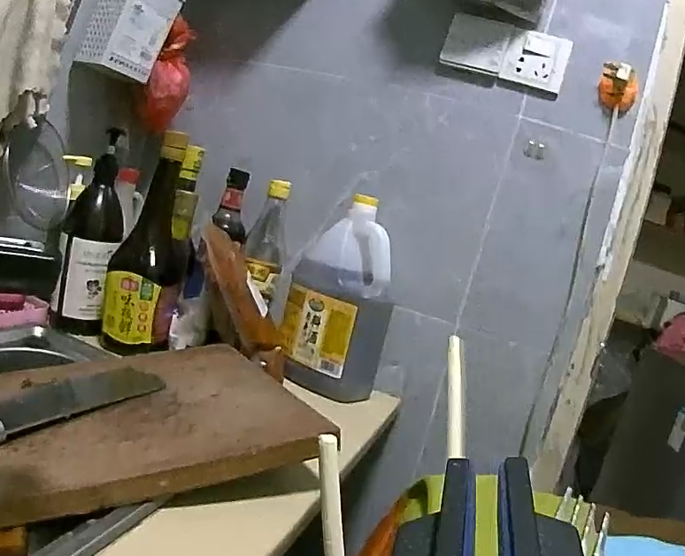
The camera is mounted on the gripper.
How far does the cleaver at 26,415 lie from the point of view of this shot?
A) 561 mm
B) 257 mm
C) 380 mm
C
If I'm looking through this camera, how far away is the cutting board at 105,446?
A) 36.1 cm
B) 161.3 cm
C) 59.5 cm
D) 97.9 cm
A
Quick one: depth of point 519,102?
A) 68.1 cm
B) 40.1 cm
A
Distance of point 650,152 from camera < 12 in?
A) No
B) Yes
A
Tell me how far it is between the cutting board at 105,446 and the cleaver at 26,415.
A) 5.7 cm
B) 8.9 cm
B
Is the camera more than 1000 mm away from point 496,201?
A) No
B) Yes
A
